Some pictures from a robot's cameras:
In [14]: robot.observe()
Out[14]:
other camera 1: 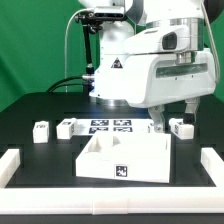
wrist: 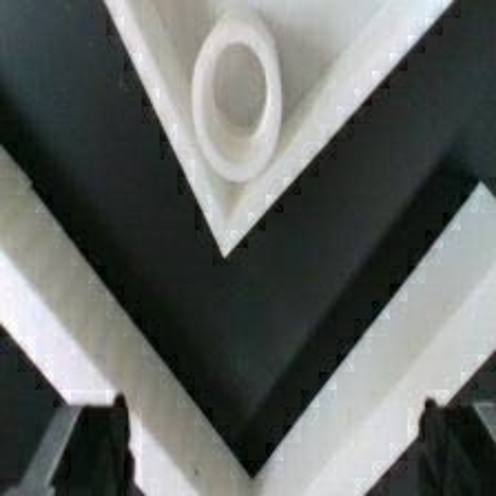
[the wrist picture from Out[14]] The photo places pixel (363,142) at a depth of 153 millimetres.
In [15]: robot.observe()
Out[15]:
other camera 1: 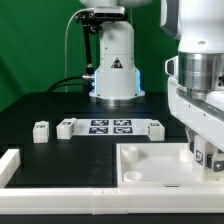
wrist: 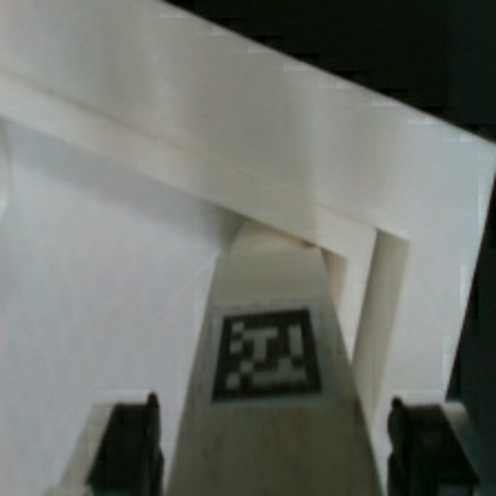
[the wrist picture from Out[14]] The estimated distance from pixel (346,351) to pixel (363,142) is 62 millimetres.
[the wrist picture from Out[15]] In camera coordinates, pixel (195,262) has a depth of 132 millimetres.
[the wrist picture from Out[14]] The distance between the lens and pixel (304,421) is 188 millimetres.
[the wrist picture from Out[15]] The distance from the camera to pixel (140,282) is 134 millimetres.
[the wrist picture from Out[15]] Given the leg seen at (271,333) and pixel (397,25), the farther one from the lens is pixel (397,25).
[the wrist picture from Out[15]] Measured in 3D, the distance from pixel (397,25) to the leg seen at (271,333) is 82 millimetres.
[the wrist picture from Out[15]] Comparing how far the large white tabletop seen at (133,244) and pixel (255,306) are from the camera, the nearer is pixel (255,306).
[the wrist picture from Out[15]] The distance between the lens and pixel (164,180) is 101 millimetres.
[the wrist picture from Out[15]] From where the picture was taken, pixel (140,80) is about 97 millimetres away.
